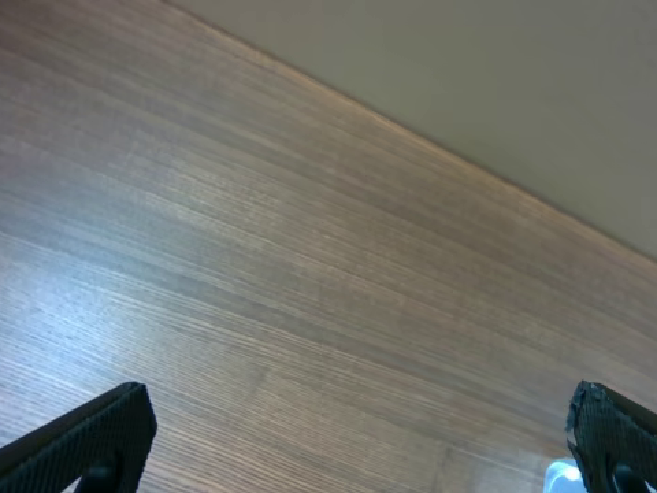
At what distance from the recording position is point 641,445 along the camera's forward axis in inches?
2.71

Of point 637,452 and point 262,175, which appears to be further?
point 262,175

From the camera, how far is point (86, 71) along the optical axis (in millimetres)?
417

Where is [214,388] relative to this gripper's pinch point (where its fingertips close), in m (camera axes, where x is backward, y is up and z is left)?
(-0.250, -0.074, 0.093)

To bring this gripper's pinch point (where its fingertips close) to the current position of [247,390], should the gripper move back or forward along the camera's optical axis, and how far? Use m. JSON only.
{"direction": "forward", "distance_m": 0.254}

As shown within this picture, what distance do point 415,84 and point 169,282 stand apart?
0.29 metres

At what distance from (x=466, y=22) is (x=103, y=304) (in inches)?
14.16

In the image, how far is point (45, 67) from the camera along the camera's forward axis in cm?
41.0

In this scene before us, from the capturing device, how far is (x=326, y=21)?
408mm

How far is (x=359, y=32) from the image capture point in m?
0.40

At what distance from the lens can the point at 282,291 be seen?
38.3 cm

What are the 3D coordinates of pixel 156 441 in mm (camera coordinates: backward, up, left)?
(-324, -138, 121)

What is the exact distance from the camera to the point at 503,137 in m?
0.43

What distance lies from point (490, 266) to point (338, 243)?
0.16 m

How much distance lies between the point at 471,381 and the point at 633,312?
220 millimetres

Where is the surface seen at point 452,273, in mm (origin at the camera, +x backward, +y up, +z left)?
(-424, -26, -121)

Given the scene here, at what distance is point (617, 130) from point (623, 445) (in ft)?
1.26

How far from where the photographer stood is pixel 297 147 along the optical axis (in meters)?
0.44

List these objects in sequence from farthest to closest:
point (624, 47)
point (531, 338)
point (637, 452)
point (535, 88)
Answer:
point (531, 338)
point (535, 88)
point (624, 47)
point (637, 452)

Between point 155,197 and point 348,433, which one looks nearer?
point 348,433

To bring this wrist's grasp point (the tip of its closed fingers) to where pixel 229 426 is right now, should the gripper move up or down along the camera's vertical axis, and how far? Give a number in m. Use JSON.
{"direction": "down", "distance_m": 0.100}

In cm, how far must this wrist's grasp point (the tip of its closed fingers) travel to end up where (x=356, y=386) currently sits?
28.5

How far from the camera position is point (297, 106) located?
455 millimetres

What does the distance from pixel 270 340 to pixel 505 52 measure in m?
0.31

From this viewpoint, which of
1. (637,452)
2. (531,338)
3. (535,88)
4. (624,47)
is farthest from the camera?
(531,338)

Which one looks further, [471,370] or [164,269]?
[471,370]

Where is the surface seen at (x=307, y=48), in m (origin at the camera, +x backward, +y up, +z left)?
(-0.446, 0.198, 0.020)
